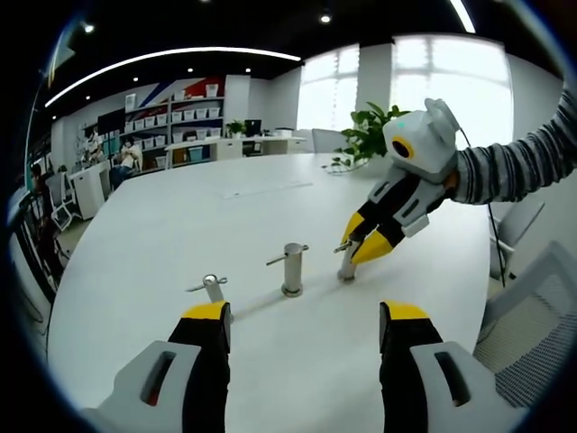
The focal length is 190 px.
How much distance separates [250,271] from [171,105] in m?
5.294

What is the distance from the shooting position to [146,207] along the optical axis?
0.402 metres

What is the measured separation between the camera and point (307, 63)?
3347mm

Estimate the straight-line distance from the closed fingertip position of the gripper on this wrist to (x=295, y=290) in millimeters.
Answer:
101

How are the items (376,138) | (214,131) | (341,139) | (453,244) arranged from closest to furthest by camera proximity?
(453,244)
(376,138)
(341,139)
(214,131)

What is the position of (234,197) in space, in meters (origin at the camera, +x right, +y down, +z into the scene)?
(-0.175, -0.064, 0.486)

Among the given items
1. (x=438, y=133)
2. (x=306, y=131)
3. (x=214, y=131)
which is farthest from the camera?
(x=214, y=131)

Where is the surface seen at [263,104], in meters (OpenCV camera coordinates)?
(-1.088, -3.466, 4.823)

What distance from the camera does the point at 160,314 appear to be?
158mm

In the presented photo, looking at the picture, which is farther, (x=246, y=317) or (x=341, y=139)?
(x=341, y=139)

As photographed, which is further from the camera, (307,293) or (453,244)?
(453,244)

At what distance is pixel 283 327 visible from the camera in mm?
175

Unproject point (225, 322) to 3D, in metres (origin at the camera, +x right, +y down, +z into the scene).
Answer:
(-0.039, 0.053, 0.085)

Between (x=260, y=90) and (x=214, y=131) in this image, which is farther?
(x=260, y=90)

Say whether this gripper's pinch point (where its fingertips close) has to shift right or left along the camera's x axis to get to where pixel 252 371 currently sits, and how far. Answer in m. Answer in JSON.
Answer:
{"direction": "left", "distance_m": 0.046}

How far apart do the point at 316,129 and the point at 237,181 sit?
1027 mm

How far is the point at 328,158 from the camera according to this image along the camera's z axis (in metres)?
1.189

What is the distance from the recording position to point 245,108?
4513 millimetres

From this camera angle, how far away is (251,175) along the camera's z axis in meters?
0.686

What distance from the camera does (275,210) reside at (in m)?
0.426

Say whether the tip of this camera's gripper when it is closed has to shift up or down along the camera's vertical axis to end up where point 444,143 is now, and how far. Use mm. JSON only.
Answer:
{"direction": "up", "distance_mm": 129}

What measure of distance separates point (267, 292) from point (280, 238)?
123mm

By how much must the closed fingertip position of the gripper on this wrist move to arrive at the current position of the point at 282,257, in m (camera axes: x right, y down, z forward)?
(-0.021, -0.022, 0.073)

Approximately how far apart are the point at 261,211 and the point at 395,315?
367 millimetres

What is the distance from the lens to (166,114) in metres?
3.272

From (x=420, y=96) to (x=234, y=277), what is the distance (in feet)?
9.453

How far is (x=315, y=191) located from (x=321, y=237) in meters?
0.252
